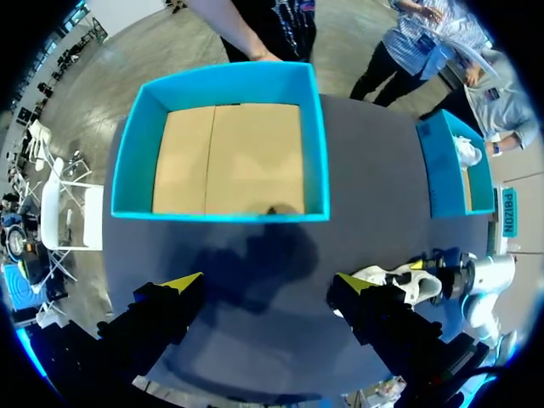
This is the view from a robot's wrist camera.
Need depth of point 416,235 from the camera. 14.8 inches
Checking: how far is point 134,107 from point 399,201? 26.3 inches
How far from point 123,241 is point 371,134? 28.7 inches
Let me know the depth of point 413,235. 14.8 inches
How far would I have to move to get from point 416,235 to point 413,235 in a straight line? 0.6 inches
